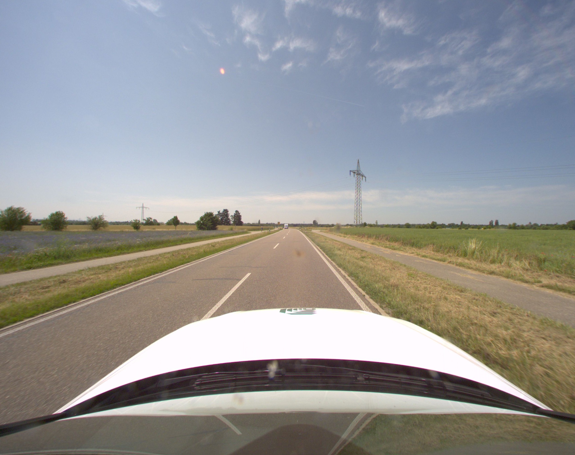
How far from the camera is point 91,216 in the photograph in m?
58.3

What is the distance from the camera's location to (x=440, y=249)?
1345cm

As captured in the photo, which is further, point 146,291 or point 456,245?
point 456,245

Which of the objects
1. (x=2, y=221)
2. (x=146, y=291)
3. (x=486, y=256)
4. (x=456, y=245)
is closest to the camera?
(x=146, y=291)

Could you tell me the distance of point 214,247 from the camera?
16.3 metres

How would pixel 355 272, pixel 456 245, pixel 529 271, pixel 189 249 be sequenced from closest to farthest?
1. pixel 355 272
2. pixel 529 271
3. pixel 456 245
4. pixel 189 249

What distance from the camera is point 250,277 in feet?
21.9

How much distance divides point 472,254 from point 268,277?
34.4ft

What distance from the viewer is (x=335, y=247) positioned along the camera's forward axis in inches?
546

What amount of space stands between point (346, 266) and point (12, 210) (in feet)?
251

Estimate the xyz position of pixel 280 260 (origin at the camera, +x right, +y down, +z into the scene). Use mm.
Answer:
(-292, 1419, 9638)

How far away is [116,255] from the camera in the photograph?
13.9 meters

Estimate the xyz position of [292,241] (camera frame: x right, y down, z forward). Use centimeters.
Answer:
(54, 131, 2110)

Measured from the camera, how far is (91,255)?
42.6ft

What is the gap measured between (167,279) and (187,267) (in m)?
1.97

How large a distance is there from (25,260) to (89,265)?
2871 mm

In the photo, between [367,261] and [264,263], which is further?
[264,263]

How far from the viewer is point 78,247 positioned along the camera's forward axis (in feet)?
42.7

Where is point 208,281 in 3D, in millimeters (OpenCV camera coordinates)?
(-2191, 1488, 6258)

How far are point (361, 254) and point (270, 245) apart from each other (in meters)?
8.66

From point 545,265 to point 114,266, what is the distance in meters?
15.9

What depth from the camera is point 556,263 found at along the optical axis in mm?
7306

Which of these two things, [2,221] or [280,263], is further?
[2,221]
